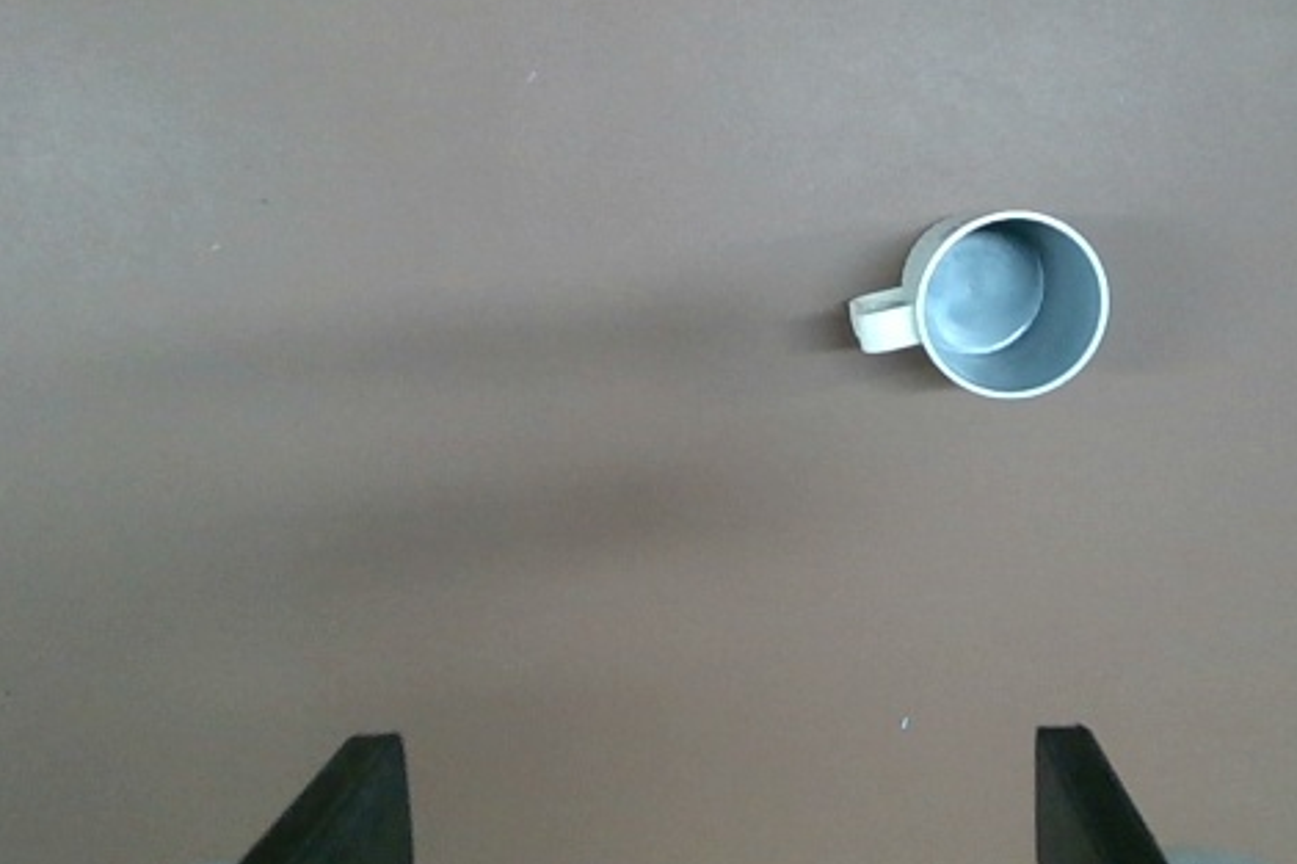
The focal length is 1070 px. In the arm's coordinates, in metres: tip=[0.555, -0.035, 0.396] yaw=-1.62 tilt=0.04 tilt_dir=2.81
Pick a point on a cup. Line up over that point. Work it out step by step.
Cup: pixel (1000, 296)
Where the gripper would land: (775, 357)
Gap right in the picture: about 0.117 m
Gap up in the picture: about 0.031 m
Picture right, in the arm's axes = (cos(yaw), sin(yaw)) = (cos(-1.62), sin(-1.62)) = (-0.049, -0.999)
Picture up, in the arm's axes = (-sin(yaw), cos(yaw)) = (0.999, -0.049)
Move = gap right * picture right + gap up * picture up = 0.117 * (-0.049, -0.999) + 0.031 * (0.999, -0.049) = (0.025, -0.118) m
Target = tip + move = (0.555, -0.035) + (0.025, -0.118) = (0.580, -0.153) m
Length of the move = sqrt(0.025^2 + (-0.118)^2) = 0.121 m
Lined up before moving (within 0.02 m)? 0.121 >= 0.02, so no
